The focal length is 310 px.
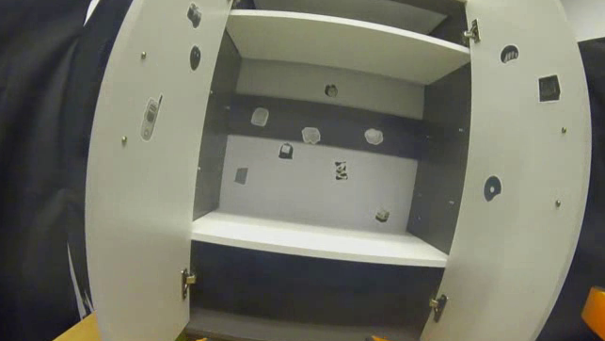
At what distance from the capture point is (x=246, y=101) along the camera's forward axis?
734mm

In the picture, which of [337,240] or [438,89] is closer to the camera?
[337,240]

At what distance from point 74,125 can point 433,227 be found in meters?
1.122

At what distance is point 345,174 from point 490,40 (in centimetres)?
49.4

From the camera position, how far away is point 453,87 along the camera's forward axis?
1.906ft

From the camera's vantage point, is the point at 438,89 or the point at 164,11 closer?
the point at 164,11

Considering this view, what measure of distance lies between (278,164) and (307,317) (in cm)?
41.1

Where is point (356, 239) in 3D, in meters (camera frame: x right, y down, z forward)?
(0.107, 0.153, 0.572)

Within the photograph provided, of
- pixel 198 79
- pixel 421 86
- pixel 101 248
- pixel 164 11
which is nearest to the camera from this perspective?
pixel 101 248

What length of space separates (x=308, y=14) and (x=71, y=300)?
3.997ft

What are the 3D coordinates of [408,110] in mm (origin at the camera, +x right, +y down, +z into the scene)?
(285, -187, 762)

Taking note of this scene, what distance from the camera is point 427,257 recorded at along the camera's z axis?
48.7 centimetres

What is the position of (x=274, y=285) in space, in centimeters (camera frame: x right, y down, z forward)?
(-6.4, 30.0, 64.3)

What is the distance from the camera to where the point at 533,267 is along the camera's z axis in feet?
0.862

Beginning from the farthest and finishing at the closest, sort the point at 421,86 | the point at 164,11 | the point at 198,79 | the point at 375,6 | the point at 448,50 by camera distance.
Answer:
1. the point at 421,86
2. the point at 375,6
3. the point at 448,50
4. the point at 198,79
5. the point at 164,11

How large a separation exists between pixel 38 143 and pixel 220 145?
2.095ft

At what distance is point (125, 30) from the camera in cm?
21.2

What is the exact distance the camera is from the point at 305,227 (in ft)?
2.084

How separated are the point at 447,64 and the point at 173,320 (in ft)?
2.465

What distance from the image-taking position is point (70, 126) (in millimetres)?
798

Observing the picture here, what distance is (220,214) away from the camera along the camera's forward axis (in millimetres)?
651

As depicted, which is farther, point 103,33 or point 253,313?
point 103,33

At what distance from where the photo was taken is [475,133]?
46.7 cm
